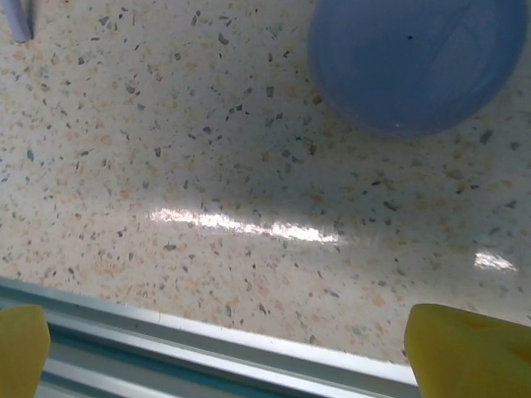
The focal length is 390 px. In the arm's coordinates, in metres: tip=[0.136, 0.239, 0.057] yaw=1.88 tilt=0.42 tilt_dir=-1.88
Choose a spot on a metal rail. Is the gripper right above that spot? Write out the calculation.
Metal rail: pixel (199, 335)
Where the gripper would land: (270, 251)
Error right in the picture: about -0.029 m
Error up in the picture: about -0.040 m
Picture right, in the arm's axes = (cos(yaw), sin(yaw)) = (cos(1.88), sin(1.88)) = (-0.304, 0.953)
Picture up, in the arm's axes = (-sin(yaw), cos(yaw)) = (-0.953, -0.304)
Move = error right * picture right + error up * picture up = -0.029 * (-0.304, 0.953) + (-0.040) * (-0.953, -0.304) = (0.047, -0.015) m
Target = tip + move = (0.136, 0.239) + (0.047, -0.015) = (0.183, 0.224) m
Distance to move = sqrt(0.047^2 + (-0.015)^2) = 0.049 m
Lined up (within 0.02 m)? 0.049 >= 0.02, so no
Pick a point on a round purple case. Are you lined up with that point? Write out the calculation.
Round purple case: pixel (420, 36)
Where the gripper would land: (270, 251)
Error right in the picture: about 0.040 m
Error up in the picture: about 0.068 m
Picture right, in the arm's axes = (cos(yaw), sin(yaw)) = (cos(1.88), sin(1.88)) = (-0.304, 0.953)
Picture up, in the arm's axes = (-sin(yaw), cos(yaw)) = (-0.953, -0.304)
Move = error right * picture right + error up * picture up = 0.040 * (-0.304, 0.953) + 0.068 * (-0.953, -0.304) = (-0.077, 0.017) m
Target = tip + move = (0.136, 0.239) + (-0.077, 0.017) = (0.059, 0.256) m
Distance to move = sqrt((-0.077)^2 + 0.017^2) = 0.079 m
Lined up (within 0.02 m)? 0.079 >= 0.02, so no
